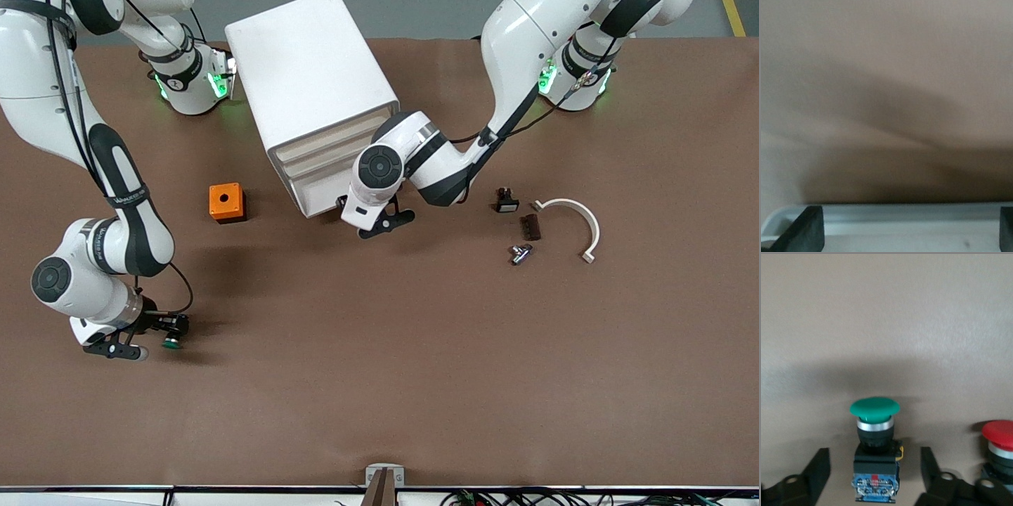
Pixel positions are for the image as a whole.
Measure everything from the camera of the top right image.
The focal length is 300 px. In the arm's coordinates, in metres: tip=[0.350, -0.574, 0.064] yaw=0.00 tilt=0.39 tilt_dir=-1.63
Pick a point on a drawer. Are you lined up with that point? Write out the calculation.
Drawer: at (944, 213)
Going straight down, the gripper lands at: (918, 147)
Offset right in the image ≈ 0.019 m
Offset up in the image ≈ -0.058 m
Image right, in the arm's axes = (cos(yaw), sin(yaw)) = (cos(0.00), sin(0.00)) = (1.000, 0.000)
Image up, in the arm's axes = (-sin(yaw), cos(yaw)) = (0.000, 1.000)
Move = offset right × image right + offset up × image up = 0.019 × (1.000, 0.000) + (-0.058) × (0.000, 1.000) = (0.019, -0.058) m
Target = tip + move = (0.350, -0.574) + (0.019, -0.058) = (0.369, -0.632) m
Distance to move = √(0.019² + (-0.058)²) = 0.061 m
Lined up (within 0.02 m)? 0.061 ≥ 0.02, so no
